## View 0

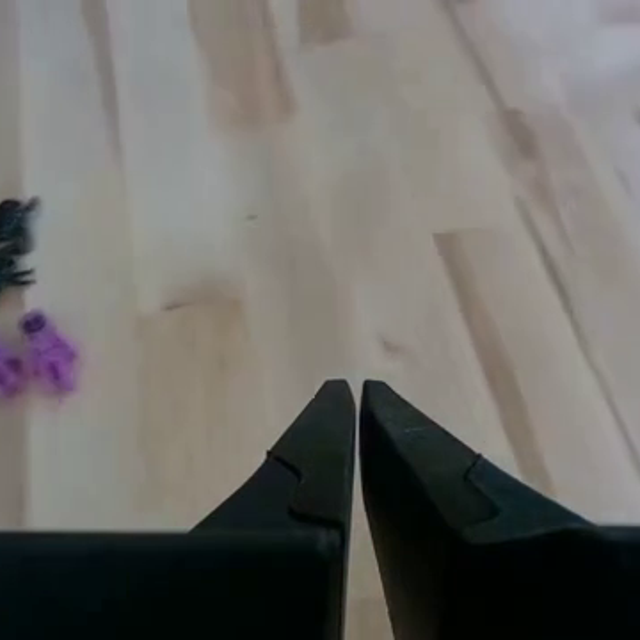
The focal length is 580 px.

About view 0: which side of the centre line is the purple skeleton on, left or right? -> left
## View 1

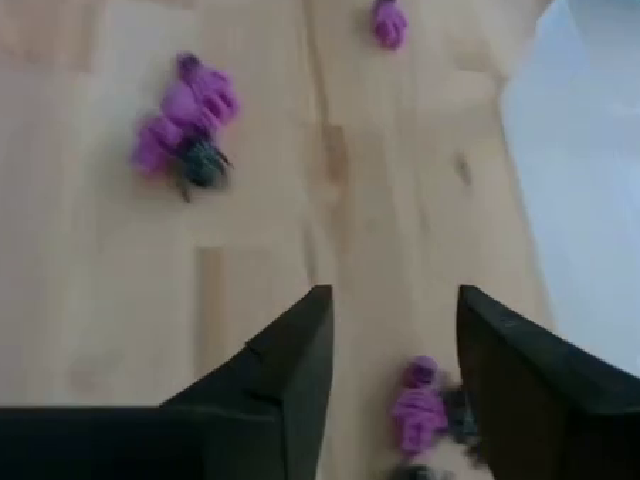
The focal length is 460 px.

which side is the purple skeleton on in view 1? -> right
